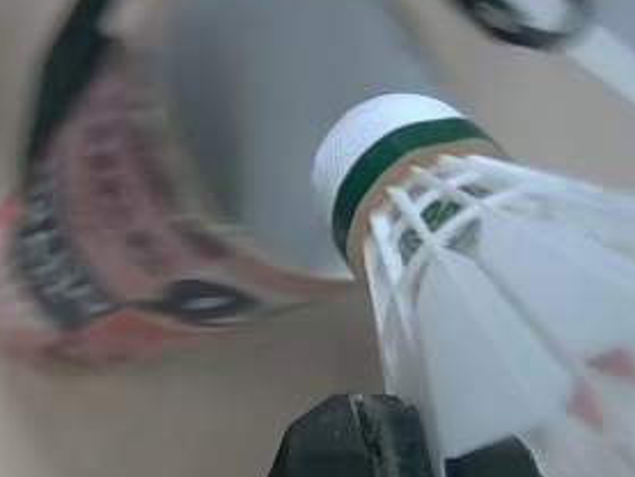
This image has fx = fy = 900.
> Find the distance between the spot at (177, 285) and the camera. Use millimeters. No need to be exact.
160
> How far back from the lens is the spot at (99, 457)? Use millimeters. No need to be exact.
230
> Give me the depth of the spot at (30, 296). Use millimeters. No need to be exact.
212
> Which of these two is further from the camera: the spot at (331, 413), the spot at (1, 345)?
spot at (1, 345)
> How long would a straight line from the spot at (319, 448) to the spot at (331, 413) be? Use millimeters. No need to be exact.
7
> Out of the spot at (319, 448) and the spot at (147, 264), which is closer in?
spot at (319, 448)
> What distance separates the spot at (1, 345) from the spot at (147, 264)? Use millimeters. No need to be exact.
93
